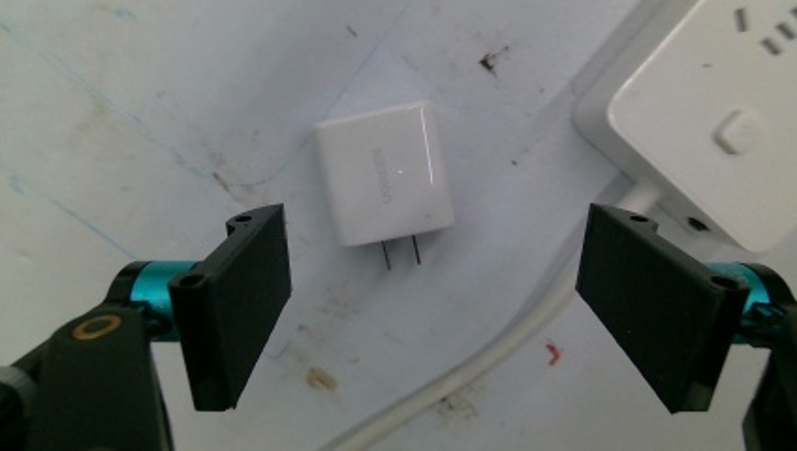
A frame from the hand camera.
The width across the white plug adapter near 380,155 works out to 46 millimetres.
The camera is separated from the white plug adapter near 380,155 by 159 millimetres.
